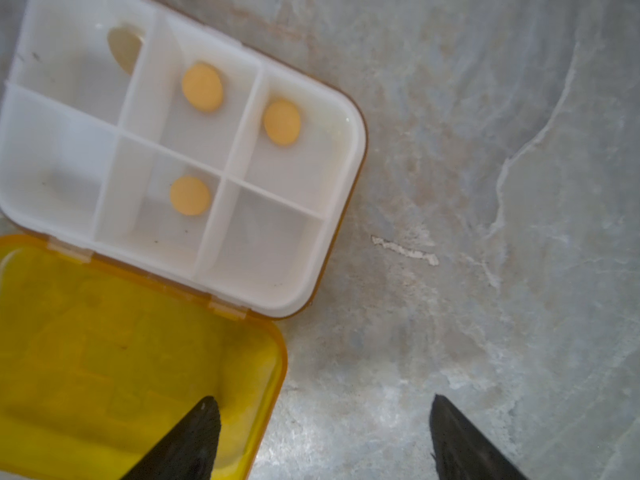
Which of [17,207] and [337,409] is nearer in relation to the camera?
[17,207]

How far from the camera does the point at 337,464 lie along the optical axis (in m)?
0.108

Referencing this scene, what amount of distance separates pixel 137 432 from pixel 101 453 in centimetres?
1.3

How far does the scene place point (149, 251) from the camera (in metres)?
0.085

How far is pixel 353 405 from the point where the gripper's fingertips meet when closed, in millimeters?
21

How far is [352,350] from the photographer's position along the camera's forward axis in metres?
0.105

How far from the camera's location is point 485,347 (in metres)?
0.110

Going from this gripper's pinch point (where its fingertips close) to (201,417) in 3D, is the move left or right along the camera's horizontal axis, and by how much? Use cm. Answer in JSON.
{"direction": "left", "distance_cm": 3.6}

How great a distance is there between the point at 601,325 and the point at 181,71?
191 millimetres

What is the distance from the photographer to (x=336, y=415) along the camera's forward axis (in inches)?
4.18

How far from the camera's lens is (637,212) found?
0.113 m

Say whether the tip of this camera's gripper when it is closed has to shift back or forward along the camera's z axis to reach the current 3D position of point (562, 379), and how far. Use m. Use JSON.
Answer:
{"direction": "forward", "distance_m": 0.023}

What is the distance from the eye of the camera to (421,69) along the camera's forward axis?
0.331 feet

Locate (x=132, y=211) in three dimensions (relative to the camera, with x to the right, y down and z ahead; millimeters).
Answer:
(-63, -9, 90)

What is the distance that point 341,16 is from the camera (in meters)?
0.097

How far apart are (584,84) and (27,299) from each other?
0.701 feet

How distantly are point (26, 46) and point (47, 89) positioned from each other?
1.1cm

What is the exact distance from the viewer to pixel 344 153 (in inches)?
3.82

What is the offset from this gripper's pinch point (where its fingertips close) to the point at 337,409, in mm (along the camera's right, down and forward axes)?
(6, 9, 14)

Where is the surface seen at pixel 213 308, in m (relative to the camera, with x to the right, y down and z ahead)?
(-0.038, 0.023, 0.095)

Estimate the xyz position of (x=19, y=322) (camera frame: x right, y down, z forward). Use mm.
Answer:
(-101, 26, 89)

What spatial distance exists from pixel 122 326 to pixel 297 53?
0.353 ft

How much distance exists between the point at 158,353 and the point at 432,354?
106 mm
